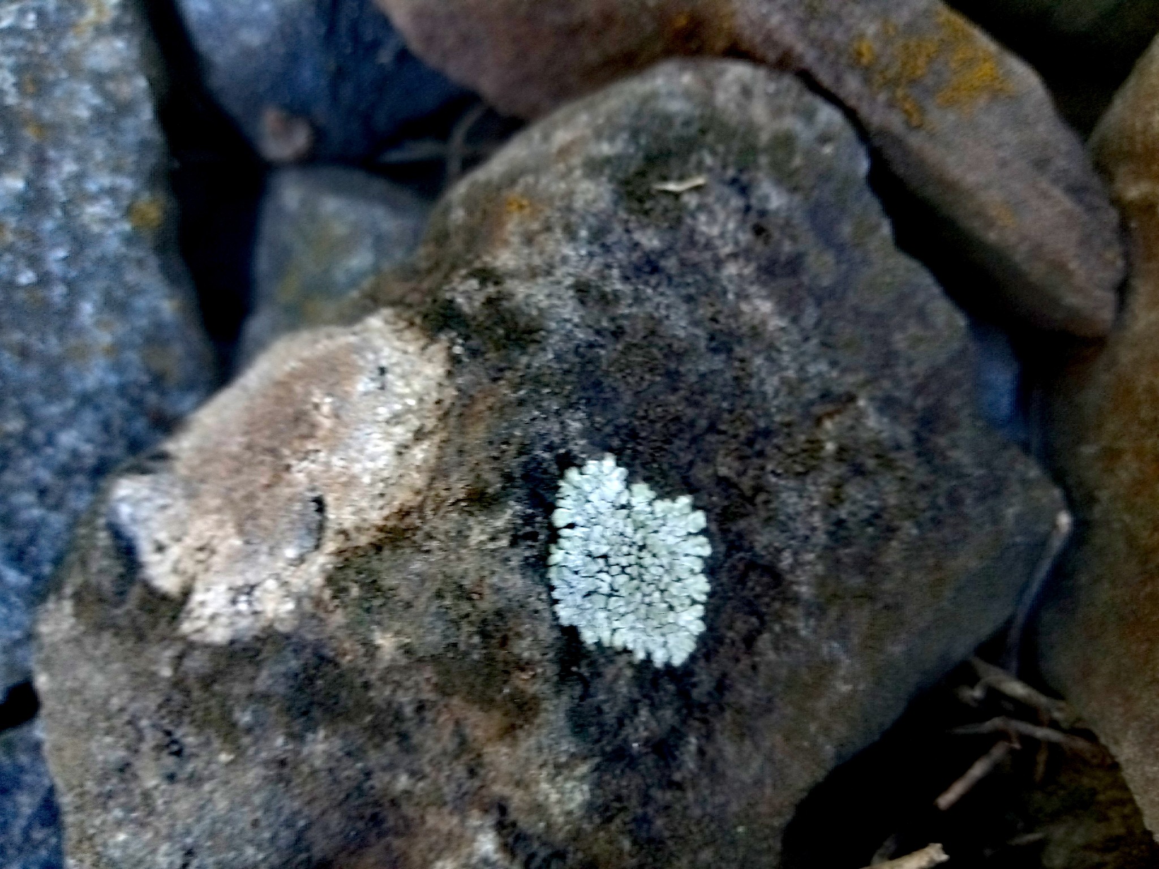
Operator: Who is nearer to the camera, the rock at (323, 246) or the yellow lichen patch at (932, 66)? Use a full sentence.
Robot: Out of the rock at (323, 246) and the yellow lichen patch at (932, 66), closest to the camera is the yellow lichen patch.
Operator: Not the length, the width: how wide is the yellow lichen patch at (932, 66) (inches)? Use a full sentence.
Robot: A grasp on the yellow lichen patch at (932, 66) requires a jaw opening of about 0.9 inches.
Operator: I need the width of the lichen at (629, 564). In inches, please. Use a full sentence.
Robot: Edge to edge, the lichen at (629, 564) spans 0.9 inches.
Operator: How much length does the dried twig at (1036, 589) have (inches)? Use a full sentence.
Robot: Measured along its longest side, the dried twig at (1036, 589) is about 1.1 inches.
